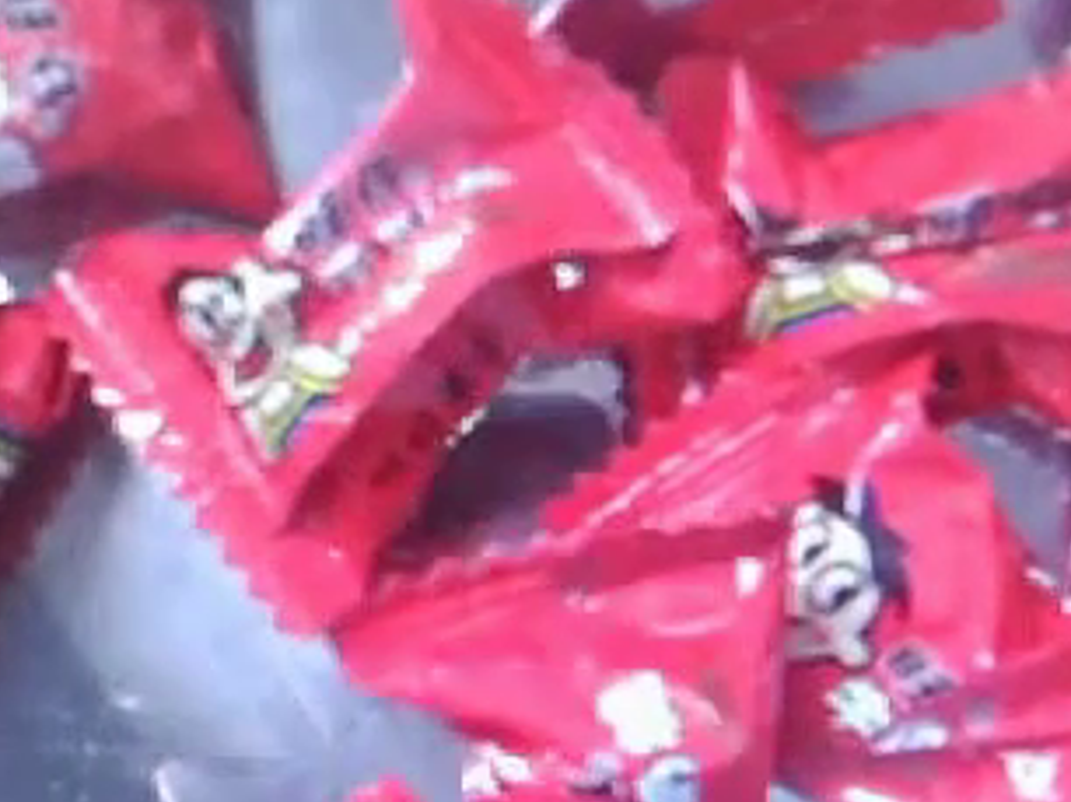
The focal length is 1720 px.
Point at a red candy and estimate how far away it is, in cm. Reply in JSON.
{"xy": [295, 365], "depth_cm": 11.7}
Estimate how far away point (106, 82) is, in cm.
11.6
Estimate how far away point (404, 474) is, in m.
0.121
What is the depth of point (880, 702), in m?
0.117
